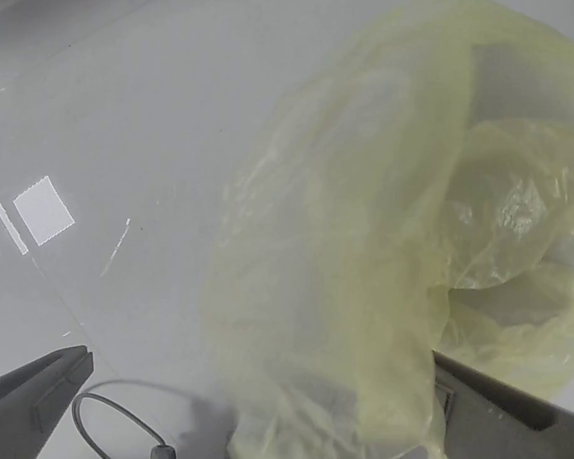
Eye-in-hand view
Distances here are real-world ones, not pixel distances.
Please determine how far apart pixel (160,116) and pixel (4,201) are. Round it.

Looks like 20 cm.

In this picture, how far from the camera is pixel (207,228)? Round it.

Looks like 35 cm.

Pixel (150,15) to pixel (207,228), how far? Round it.

They're about 26 cm apart.

Along the viewing direction, how far away is pixel (160,116)? Round it.

The camera is 32 cm from pixel (160,116).

What is the depth value of pixel (86,90)? Round it.

It's 29 cm away.

Estimate how far from the lens pixel (5,131) is. Round it.

The depth is 27 cm.

How far is pixel (36,39) from me, looking through this camera? Round it.

About 26 cm.

Guess how far pixel (4,201) is from the lens. Round it.

Somewhere near 28 cm.

